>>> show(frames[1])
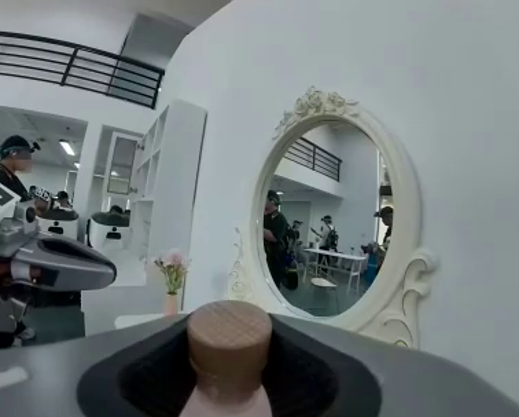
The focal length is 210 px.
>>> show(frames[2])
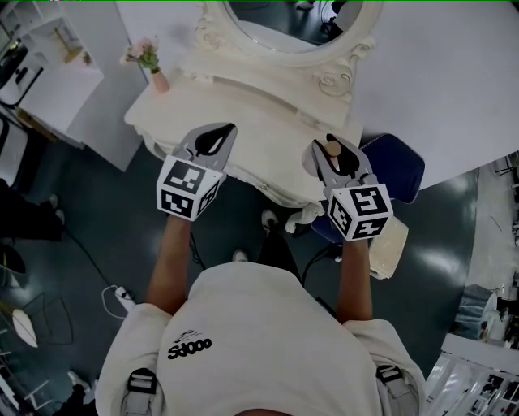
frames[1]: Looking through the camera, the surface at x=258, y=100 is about 2.6 ft away.
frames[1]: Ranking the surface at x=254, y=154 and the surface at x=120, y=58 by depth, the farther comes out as the surface at x=120, y=58.
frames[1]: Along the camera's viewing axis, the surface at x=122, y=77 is 8.4 ft out.
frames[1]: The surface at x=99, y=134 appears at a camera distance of 7.5 ft.
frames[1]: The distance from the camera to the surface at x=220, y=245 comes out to 3.0 ft.
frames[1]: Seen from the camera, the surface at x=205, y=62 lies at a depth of 4.6 ft.
